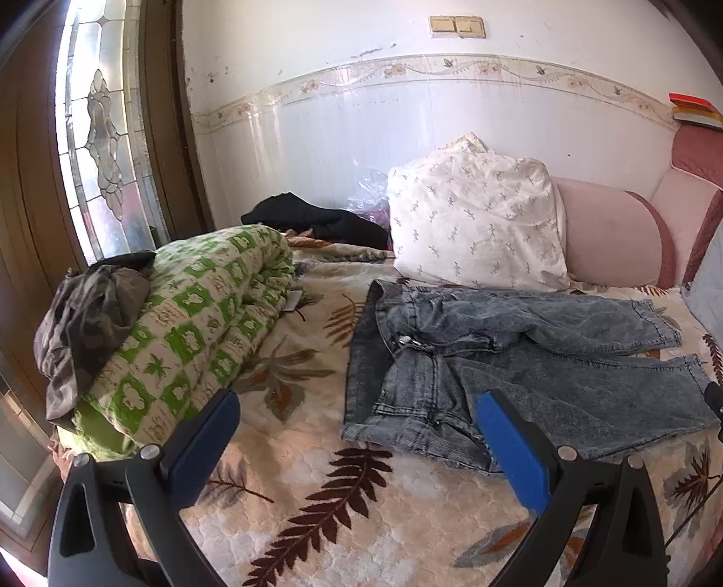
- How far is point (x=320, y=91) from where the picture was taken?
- 770 mm
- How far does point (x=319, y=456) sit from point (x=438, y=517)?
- 132 mm
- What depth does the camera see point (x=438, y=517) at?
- 186 mm
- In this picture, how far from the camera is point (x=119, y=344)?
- 194 mm
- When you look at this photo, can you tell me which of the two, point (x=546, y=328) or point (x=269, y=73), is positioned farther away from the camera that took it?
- Point (x=269, y=73)
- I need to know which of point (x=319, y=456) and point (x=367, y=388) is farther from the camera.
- Point (x=367, y=388)
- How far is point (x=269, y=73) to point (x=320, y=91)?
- 231 mm
